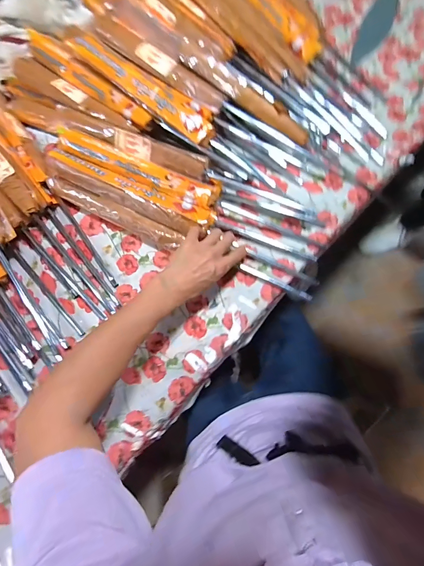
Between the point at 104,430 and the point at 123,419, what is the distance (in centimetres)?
3.4

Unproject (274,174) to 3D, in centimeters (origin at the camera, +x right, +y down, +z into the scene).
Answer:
(12.8, -22.0, 64.2)

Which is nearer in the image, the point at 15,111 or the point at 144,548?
the point at 144,548

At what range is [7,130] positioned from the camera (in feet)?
2.12

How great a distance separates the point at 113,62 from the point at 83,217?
29.2 cm

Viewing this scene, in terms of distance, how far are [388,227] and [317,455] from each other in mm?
1174

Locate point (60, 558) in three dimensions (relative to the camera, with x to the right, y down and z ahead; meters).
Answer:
(-0.113, 0.205, 0.234)

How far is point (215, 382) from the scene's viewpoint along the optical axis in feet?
2.17

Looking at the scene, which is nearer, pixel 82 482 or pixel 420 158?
pixel 82 482

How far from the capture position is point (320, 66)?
713 millimetres

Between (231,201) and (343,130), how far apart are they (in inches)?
11.01

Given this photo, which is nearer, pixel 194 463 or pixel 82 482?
pixel 82 482

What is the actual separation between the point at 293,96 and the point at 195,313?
1.623 ft

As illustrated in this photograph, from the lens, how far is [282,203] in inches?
24.60

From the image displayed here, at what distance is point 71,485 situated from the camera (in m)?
0.28

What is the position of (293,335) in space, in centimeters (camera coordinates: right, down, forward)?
(18.8, 12.1, 72.8)

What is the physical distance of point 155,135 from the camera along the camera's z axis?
2.058 ft

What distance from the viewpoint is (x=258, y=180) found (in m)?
0.63

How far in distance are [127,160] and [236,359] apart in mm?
410

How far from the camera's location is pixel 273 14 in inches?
27.14

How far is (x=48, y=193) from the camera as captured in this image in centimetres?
61.4

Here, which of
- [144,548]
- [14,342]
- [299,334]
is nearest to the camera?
[144,548]

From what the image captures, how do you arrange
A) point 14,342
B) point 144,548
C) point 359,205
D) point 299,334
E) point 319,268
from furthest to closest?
point 319,268
point 299,334
point 359,205
point 14,342
point 144,548
